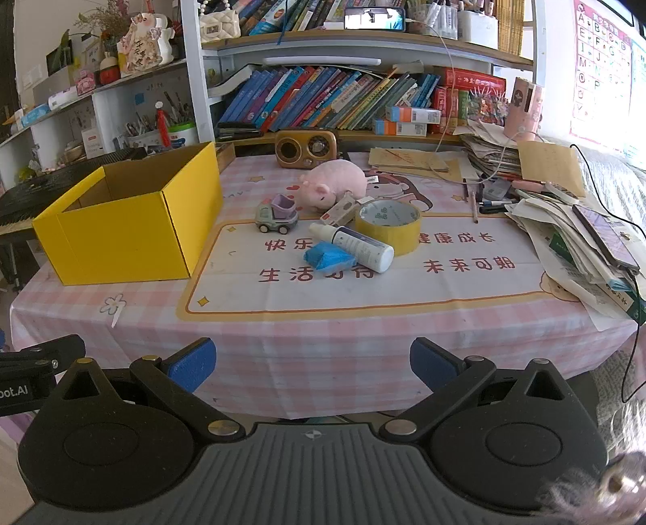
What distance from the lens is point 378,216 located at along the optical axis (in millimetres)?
412

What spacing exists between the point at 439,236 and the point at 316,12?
26.31 inches

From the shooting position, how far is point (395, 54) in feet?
2.278

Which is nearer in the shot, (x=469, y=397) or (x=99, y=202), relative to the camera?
(x=469, y=397)

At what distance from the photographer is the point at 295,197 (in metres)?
0.513

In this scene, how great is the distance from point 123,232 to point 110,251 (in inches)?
1.64

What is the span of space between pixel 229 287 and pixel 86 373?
269 mm

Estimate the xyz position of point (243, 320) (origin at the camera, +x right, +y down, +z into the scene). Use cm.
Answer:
(-6.8, 5.1, 29.3)

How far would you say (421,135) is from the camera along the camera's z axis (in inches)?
28.27

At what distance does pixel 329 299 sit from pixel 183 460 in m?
0.272

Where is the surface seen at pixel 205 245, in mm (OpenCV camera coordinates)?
(-149, -33, 407)

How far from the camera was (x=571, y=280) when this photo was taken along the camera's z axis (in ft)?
0.950

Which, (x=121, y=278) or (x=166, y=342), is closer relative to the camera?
(x=166, y=342)

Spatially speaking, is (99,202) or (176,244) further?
(99,202)

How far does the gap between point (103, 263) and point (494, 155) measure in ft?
2.461

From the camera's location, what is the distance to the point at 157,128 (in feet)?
2.831

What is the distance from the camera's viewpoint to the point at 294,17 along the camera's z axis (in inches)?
22.95

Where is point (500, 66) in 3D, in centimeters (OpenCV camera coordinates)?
(63.6, -68.5, 69.7)

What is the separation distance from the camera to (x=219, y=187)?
0.479m

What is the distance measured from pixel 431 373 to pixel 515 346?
25.1cm

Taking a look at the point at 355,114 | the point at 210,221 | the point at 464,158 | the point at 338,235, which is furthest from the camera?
the point at 355,114

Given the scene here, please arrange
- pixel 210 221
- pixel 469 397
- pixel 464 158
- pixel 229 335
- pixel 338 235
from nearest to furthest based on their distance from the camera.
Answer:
pixel 469 397, pixel 229 335, pixel 338 235, pixel 210 221, pixel 464 158

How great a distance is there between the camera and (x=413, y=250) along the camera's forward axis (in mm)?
371
